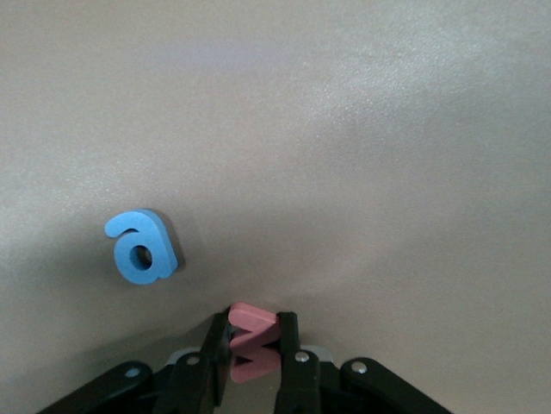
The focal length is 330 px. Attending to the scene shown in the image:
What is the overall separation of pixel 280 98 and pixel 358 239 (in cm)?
7.2

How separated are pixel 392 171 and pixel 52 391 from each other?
19.5cm

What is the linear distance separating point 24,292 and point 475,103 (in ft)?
0.736

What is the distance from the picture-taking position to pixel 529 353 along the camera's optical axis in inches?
6.22

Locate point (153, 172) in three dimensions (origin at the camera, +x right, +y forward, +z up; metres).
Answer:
(-0.056, 0.149, 0.016)

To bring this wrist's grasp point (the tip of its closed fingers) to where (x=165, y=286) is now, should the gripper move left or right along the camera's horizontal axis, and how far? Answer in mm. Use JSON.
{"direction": "left", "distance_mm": 42}

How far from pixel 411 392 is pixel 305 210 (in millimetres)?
80

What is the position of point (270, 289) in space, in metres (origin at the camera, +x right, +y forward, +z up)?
(-0.003, 0.155, -0.038)

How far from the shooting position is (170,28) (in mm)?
142

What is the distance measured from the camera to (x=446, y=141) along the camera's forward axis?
14.6cm

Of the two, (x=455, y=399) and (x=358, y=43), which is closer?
(x=358, y=43)

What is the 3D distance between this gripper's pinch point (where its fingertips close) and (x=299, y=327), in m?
0.022

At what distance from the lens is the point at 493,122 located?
0.145 m

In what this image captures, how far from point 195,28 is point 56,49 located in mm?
62

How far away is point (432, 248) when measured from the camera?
15.2 cm

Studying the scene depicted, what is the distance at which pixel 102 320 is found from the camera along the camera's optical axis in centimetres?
15.8

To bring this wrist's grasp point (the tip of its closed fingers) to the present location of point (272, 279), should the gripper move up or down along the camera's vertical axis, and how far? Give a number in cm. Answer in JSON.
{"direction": "up", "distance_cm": 2.7}

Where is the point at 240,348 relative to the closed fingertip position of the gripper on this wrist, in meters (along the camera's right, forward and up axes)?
(-0.006, -0.016, -0.002)

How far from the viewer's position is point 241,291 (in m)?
0.156

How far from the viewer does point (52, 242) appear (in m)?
0.154

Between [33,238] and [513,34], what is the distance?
23.2 cm

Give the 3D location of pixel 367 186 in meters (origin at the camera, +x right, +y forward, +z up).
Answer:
(0.040, 0.149, 0.010)

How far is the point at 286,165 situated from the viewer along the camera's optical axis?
0.148 m
